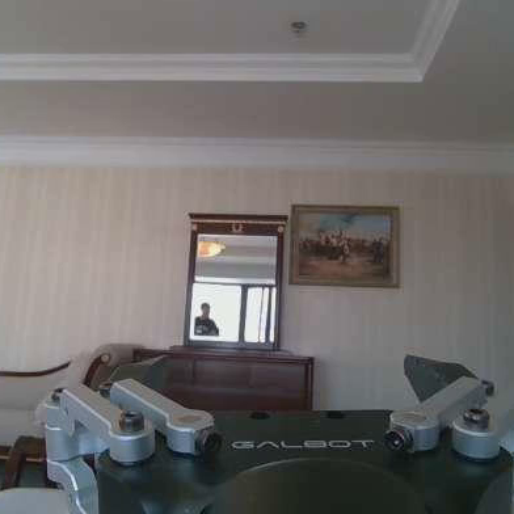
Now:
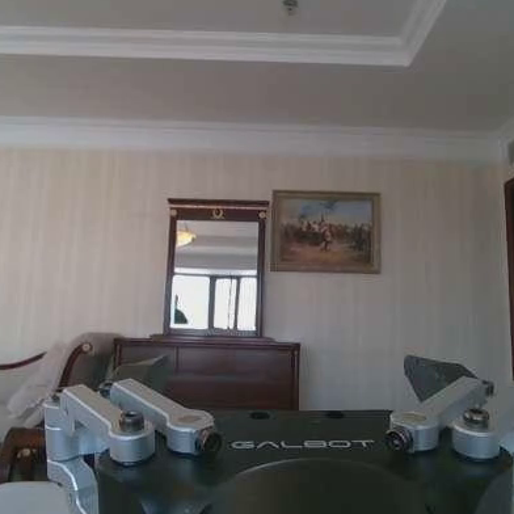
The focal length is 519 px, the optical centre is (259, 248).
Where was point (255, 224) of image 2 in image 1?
[273, 239]
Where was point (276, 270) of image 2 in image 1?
[294, 284]
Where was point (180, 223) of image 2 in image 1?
[202, 237]
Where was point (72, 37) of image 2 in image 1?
[94, 63]
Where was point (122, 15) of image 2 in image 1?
[139, 41]
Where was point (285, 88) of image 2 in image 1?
[300, 105]
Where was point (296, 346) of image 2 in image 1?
[310, 360]
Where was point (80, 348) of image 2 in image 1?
[100, 358]
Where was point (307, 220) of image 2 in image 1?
[325, 234]
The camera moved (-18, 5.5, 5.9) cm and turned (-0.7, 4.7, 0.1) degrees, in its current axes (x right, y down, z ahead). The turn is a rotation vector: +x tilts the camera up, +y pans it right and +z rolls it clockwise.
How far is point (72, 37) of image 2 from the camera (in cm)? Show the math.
Same point in image 1: (94, 63)
Lens distortion: small
With the camera's turn undone = (94, 63) rotated by (0.7, -4.7, -0.1) degrees = (45, 50)
Shift in x = 45 - 72 = -27 px
Pixels from centre = 45 - 259 = -214 px
Depth = (focal length * move right - pixels from centre * move ahead) / shift = (519 * (-18) - (-214) * 5.9) / (-27) = (-9342 - (-1262.6)) / (-27) = -8079.4 / (-27) = 299.2 cm
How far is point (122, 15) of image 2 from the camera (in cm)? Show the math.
Same point in image 1: (139, 41)
Lens distortion: small
With the camera's turn undone = (139, 41) rotated by (0.7, -4.7, -0.1) degrees = (92, 29)
Shift in x = 92 - 122 = -30 px
Pixels from centre = 92 - 259 = -167 px
Depth = (focal length * move right - pixels from centre * move ahead) / shift = (519 * (-18) - (-167) * 5.9) / (-30) = (-9342 - (-985.3)) / (-30) = -8356.7 / (-30) = 278.6 cm
